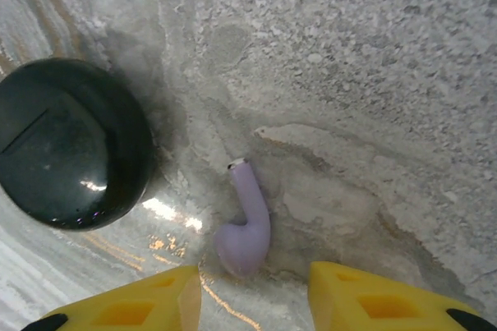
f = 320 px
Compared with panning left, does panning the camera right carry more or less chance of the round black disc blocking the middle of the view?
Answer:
less
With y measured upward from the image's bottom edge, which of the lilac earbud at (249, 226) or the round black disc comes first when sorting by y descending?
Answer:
the round black disc
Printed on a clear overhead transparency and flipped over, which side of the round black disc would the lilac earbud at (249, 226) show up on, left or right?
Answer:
left
